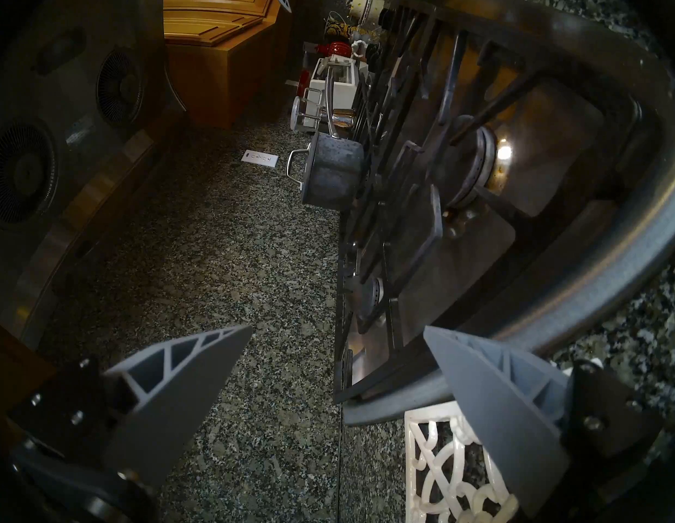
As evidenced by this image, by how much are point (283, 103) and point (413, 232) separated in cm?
119.8

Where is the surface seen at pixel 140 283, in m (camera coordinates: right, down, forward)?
(-0.414, 0.047, 0.514)

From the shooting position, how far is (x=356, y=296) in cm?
42.2

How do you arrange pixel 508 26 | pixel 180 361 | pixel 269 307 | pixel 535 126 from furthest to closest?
pixel 269 307, pixel 535 126, pixel 508 26, pixel 180 361

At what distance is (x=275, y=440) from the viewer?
16.30 inches

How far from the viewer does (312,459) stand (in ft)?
1.343

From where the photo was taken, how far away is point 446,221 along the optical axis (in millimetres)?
258

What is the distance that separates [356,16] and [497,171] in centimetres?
184.8

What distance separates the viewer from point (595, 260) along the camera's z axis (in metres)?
0.104

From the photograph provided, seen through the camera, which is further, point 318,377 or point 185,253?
point 185,253

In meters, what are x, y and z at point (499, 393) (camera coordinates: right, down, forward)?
(0.046, 0.038, 0.070)

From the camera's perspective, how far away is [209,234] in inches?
24.92

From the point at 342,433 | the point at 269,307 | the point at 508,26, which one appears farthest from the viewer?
the point at 269,307

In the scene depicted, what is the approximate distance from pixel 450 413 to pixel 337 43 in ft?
6.883

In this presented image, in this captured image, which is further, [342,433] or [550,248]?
[342,433]

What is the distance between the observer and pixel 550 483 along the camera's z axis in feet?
0.150

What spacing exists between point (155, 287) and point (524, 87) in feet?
2.109

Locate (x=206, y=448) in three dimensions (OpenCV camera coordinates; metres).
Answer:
(-0.210, 0.301, 0.379)

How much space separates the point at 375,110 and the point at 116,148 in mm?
683

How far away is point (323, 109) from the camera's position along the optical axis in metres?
0.760

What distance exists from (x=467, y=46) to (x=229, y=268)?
0.570 m

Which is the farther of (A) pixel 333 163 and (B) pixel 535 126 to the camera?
(A) pixel 333 163

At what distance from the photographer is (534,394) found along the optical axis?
0.209 feet
